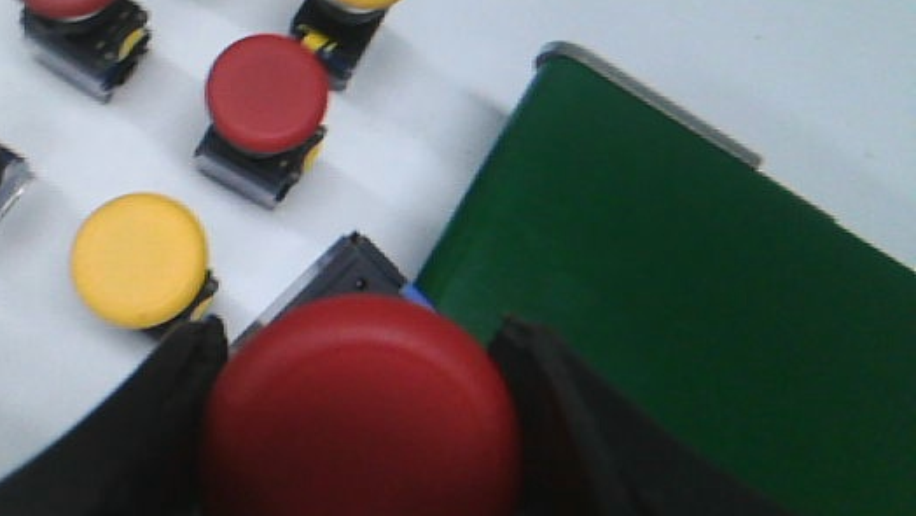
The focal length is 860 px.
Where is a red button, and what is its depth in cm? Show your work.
Location: (362, 436)
Opposite edges: (201, 462), (520, 462)
Apparent size = 520 − 201 = 319 px
Real size ≈ 3.8 cm
Distance from the camera = focal length × real size ÷ apparent size = 860 × 3.8 ÷ 319 = 10.2 cm
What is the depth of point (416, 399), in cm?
10.1
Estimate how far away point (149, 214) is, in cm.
24.9
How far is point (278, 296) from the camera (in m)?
0.315
